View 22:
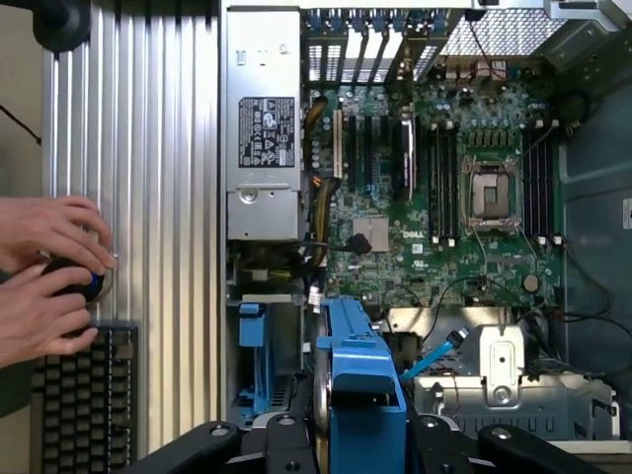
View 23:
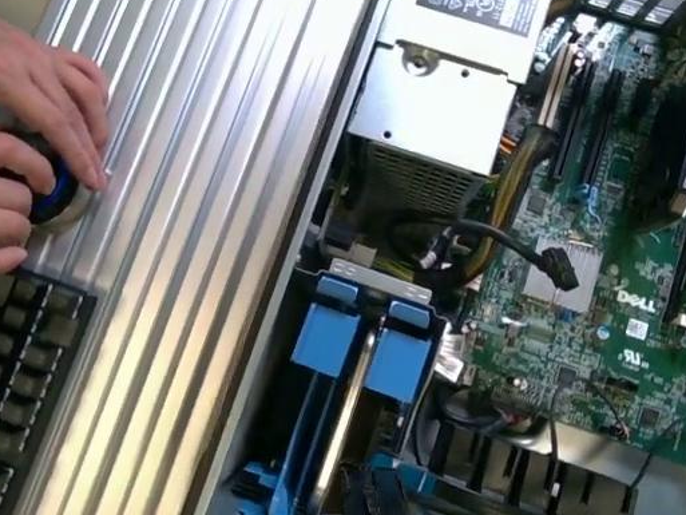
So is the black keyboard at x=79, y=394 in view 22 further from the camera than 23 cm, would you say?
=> Yes
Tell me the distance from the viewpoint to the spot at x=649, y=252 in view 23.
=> It's 36.7 cm away.
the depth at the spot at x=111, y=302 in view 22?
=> It's 51.6 cm away.
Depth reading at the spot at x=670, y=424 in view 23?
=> It's roughly 34.5 cm from the lens.
